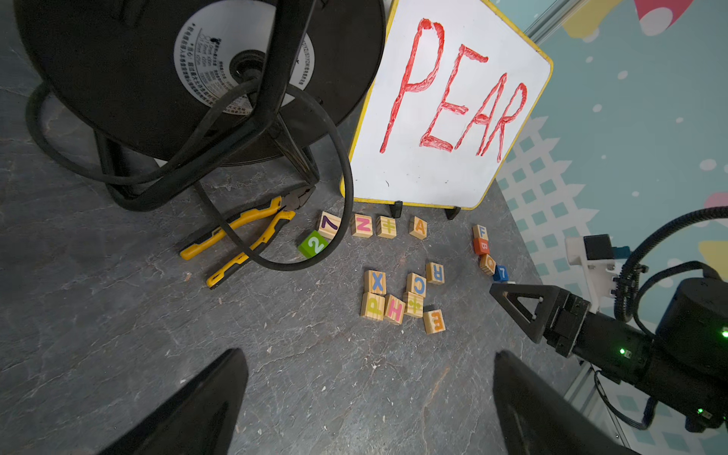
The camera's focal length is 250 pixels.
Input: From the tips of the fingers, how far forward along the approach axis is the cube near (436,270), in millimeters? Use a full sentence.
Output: In the pointing direction, the distance still to close between the jaws and the cube near (436,270) is 289 mm.
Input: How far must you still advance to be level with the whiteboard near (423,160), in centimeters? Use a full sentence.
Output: The remaining forward travel before the fingers are even with the whiteboard near (423,160) is 34.1 cm.
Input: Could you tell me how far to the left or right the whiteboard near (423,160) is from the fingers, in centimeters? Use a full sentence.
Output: The left/right gap between the gripper fingers and the whiteboard near (423,160) measures 9.0 cm to the right.
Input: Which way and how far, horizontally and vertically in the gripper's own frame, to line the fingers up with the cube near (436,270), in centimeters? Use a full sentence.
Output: The sideways and vertical offset from the gripper's axis to the cube near (436,270) is 11.8 cm to the right and 17.9 cm down.
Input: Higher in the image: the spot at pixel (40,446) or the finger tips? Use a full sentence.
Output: The finger tips are higher in the image.
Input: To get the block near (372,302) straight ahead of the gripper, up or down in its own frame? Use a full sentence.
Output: In the gripper's own frame, the vertical direction toward the block near (372,302) is down.
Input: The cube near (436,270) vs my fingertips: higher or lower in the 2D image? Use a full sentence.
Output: The cube near (436,270) is higher in the 2D image.
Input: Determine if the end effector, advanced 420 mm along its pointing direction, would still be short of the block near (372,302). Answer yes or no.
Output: No.
